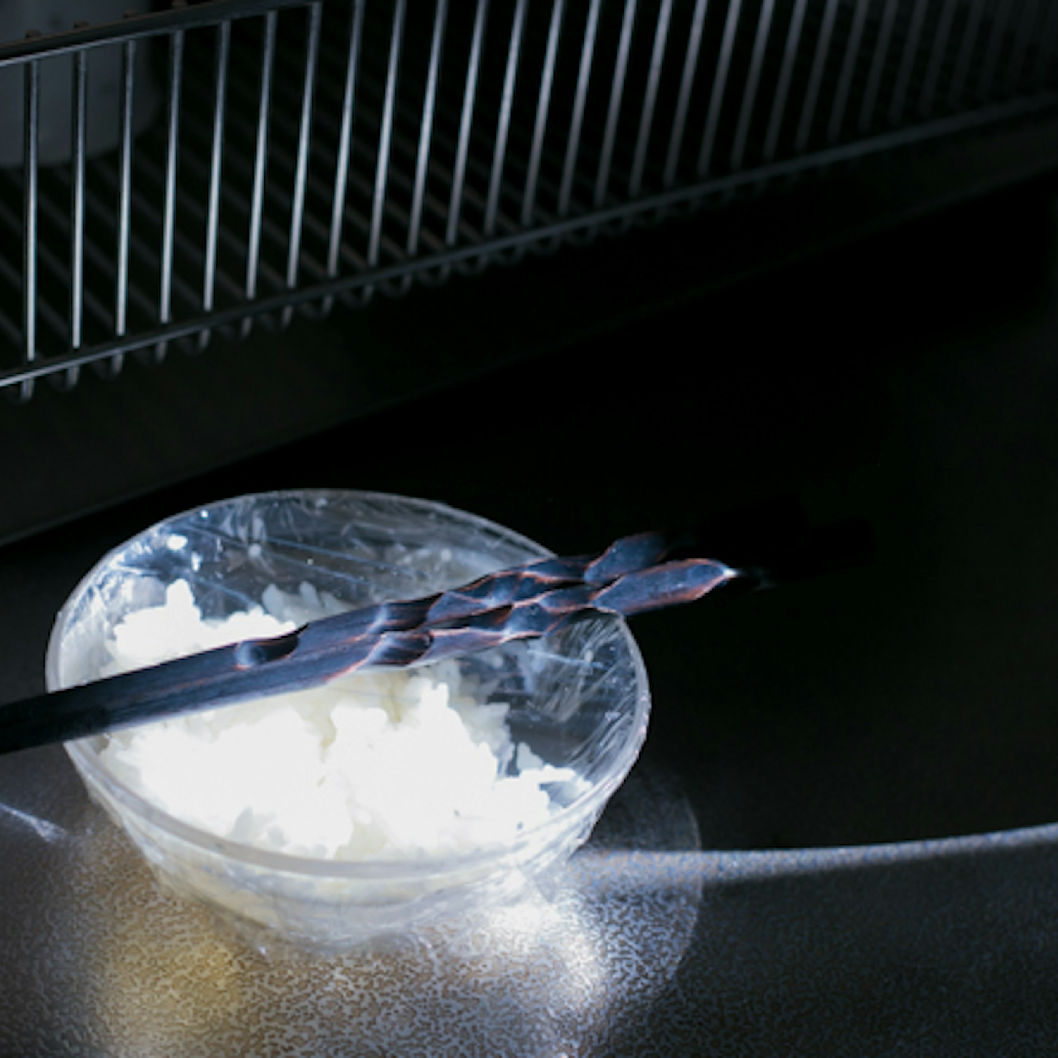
Prompt: Length of the straight line joining the black chopstick located at (x=363, y=639) and the bowl rim located at (x=322, y=865)? Answer in centimeters. Digits only.
Response: 5.1

Prompt: Estimate depth: the black chopstick located at (x=363, y=639). Answer in centimeters. Digits only.
Response: 50.1

Prompt: Report the depth value at the bowl rim. Answer in centimeters. Digits only.
Response: 47.1

Prompt: Which object, pixel (x=129, y=246) or pixel (x=430, y=801), has more distance to the camera?
Response: pixel (x=129, y=246)

Prompt: How far do you reckon pixel (x=129, y=246) is from pixel (x=41, y=554)? Answer in centimeters. Digits only.
Response: 10.3

Prompt: What's the camera's distance to pixel (x=41, y=554)? Answer in centimeters. Digits only.
Response: 60.1

Prompt: What's the camera's distance to pixel (x=343, y=581)? Answer in centimeters. Digits only.
Response: 57.0

Prompt: Based on this photo, what's the distance between pixel (x=343, y=581) and pixel (x=430, y=801)? Answer in centimeters. Digits only.
Response: 8.5

